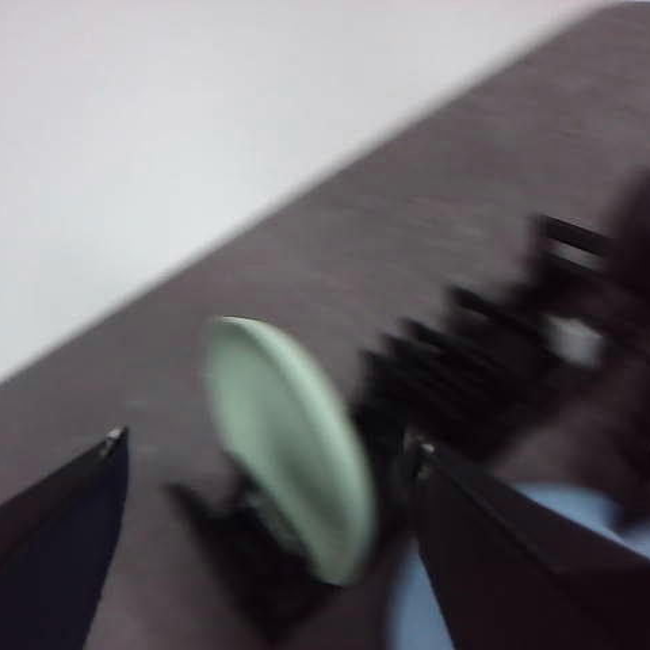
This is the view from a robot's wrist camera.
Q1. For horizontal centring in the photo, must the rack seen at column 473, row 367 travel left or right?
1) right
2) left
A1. 2

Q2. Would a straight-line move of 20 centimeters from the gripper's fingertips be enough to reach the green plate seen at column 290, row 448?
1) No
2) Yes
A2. 1

